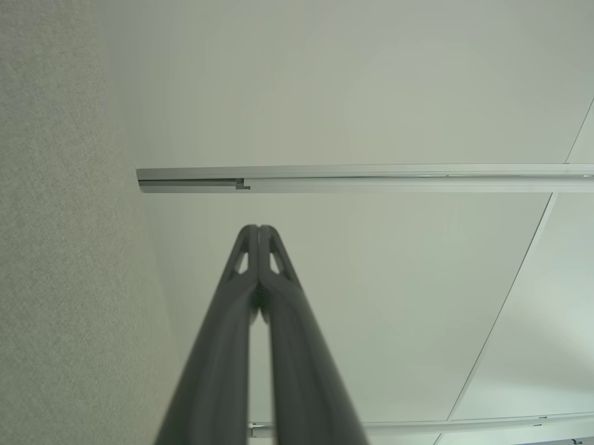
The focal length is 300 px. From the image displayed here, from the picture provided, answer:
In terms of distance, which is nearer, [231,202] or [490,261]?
[231,202]

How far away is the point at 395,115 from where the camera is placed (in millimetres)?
681

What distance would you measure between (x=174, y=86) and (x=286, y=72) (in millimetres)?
239

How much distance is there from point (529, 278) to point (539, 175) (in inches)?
12.53

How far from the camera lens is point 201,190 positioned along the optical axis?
729 millimetres

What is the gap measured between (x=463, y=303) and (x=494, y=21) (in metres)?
0.726

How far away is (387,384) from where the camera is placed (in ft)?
3.627

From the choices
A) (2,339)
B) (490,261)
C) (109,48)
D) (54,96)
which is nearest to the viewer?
(2,339)

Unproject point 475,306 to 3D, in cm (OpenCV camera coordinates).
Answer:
(52.7, 25.0, 95.2)

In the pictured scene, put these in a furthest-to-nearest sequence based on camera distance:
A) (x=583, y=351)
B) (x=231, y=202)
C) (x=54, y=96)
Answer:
(x=583, y=351) > (x=231, y=202) > (x=54, y=96)

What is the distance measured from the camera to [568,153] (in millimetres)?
750

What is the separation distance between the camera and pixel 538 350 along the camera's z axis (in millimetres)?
1060

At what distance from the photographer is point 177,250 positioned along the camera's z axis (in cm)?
80.2

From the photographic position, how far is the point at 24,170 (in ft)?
0.598

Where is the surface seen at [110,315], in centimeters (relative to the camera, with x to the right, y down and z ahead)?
(-19.3, 9.7, 29.7)

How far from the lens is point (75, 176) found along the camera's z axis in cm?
24.2

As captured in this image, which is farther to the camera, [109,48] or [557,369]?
[557,369]

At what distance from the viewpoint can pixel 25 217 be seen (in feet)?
0.599

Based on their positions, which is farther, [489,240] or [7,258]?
[489,240]

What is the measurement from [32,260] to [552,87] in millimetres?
940

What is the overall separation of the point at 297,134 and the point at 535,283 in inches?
31.89

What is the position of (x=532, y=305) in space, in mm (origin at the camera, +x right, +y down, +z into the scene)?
(700, 248, 960)

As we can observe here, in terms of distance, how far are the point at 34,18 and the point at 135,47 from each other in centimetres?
44.2
